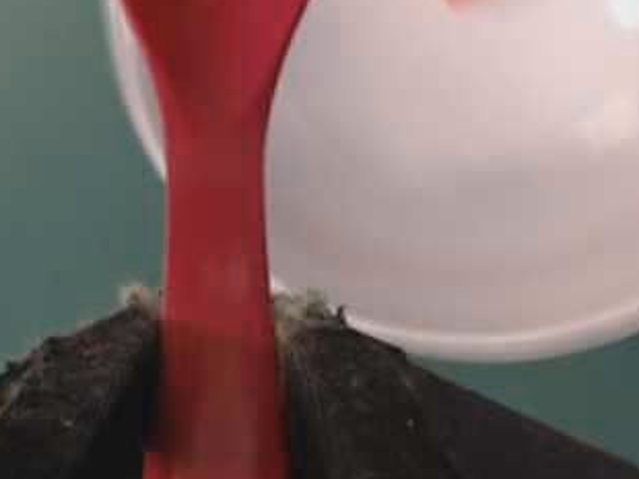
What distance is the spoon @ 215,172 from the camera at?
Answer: ~16.6 centimeters.
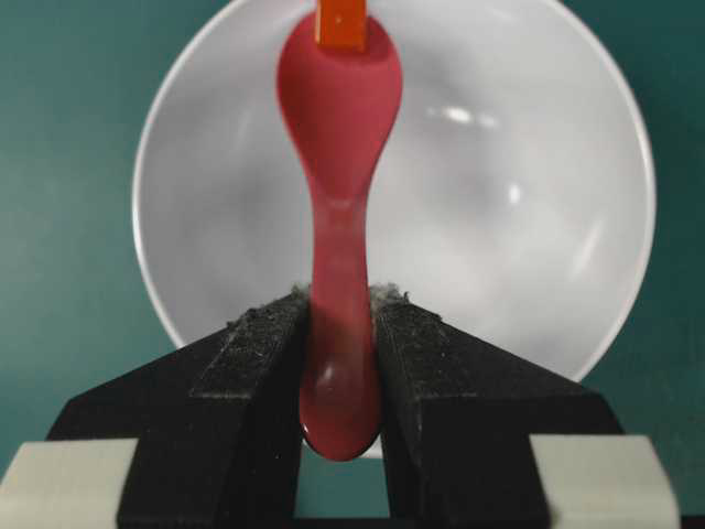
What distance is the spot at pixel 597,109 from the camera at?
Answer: ~21.4 centimeters.
